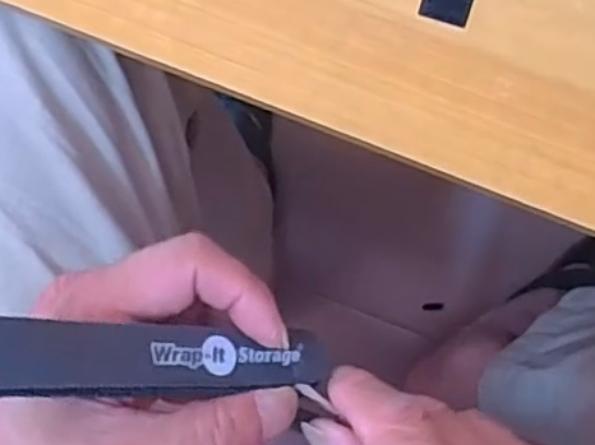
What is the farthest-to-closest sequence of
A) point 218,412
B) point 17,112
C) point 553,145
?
1. point 17,112
2. point 553,145
3. point 218,412

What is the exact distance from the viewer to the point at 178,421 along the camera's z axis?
0.789ft

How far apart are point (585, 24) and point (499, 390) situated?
1.282ft

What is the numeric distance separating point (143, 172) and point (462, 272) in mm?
491

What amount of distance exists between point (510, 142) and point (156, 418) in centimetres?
16.4

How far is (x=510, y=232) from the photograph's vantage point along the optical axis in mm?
774

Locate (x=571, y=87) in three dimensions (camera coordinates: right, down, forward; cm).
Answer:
(10.8, -5.3, 29.5)

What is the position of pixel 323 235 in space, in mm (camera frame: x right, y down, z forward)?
(29, 14, 845)

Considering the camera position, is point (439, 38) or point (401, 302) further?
point (401, 302)

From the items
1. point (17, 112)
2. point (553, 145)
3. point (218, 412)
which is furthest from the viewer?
point (17, 112)

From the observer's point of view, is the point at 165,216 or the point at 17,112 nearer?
the point at 17,112

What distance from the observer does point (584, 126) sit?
0.964 ft

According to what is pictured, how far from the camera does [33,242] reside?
342 millimetres

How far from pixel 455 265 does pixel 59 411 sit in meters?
0.609

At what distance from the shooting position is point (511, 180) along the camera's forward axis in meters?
0.293

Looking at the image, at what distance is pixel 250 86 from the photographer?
0.298 metres

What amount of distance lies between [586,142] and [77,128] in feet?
0.704

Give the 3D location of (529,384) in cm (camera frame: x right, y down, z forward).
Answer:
(17.6, 12.3, 57.9)

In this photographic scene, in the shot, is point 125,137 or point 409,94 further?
point 125,137

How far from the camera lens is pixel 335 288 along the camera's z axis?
840mm

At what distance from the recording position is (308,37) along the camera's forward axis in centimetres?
30.0

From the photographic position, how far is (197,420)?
24.2 cm

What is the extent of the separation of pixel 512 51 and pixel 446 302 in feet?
1.729
